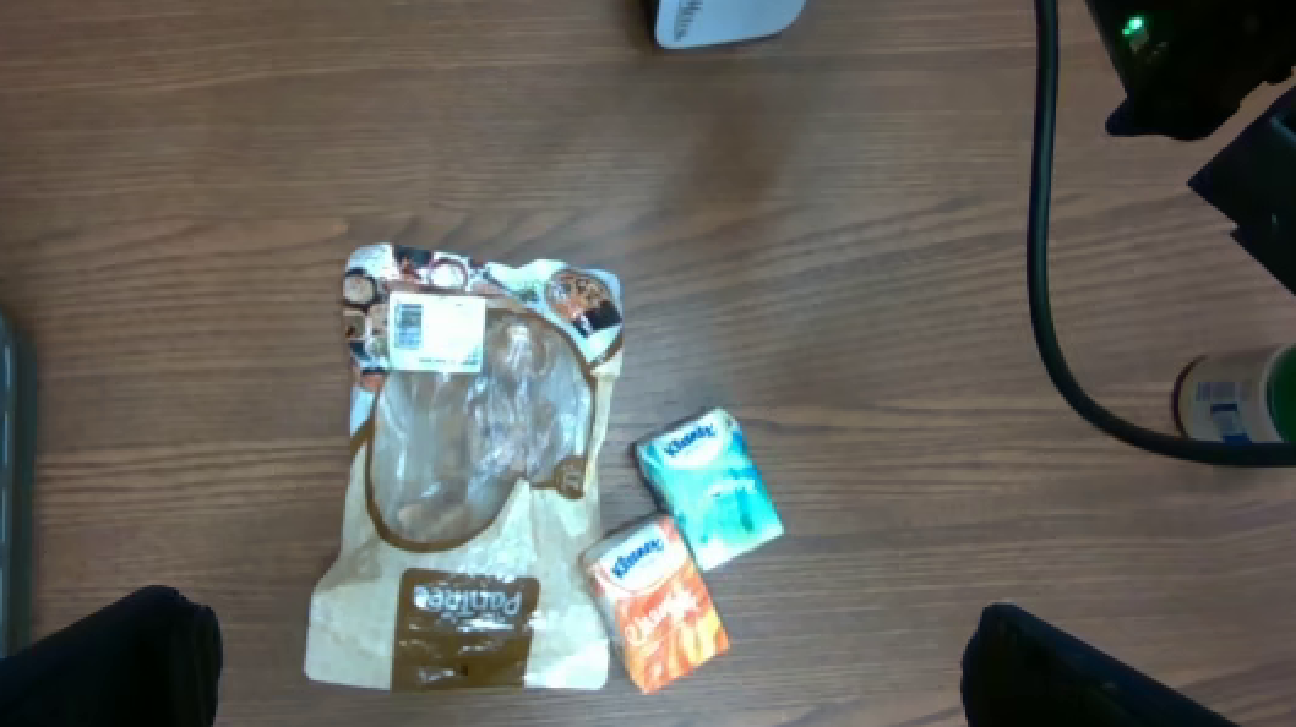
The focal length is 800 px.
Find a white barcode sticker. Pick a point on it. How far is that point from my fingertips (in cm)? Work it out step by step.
Where the fingertips would meet: at (581, 636), depth ≈ 9.5 cm
White barcode sticker: at (434, 319), depth ≈ 41.0 cm
Ahead = object depth - fingertip depth = 41.0 - 9.5 = 31.5 cm
Right of the fingertips ≈ -7.9 cm
Down from the fingertips ≈ -5.2 cm
Straight-line distance = √(ahead² + right² + down²) = √(31.5² + (-7.9)² + (-5.2)²) = 32.9 cm
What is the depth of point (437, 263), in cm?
41.9
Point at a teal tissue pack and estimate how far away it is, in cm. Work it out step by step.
Pixel: (696, 463)
Opposite edges: (681, 425), (737, 555)
Size in pixels = √((737 - 681)² + (555 - 425)²) = 142 px
Actual size ≈ 7.3 cm
Depth = focal length × actual size / size in pixels = 800 × 7.3 / 142 = 41.1 cm
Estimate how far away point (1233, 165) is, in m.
0.20
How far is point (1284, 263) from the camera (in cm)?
19.4
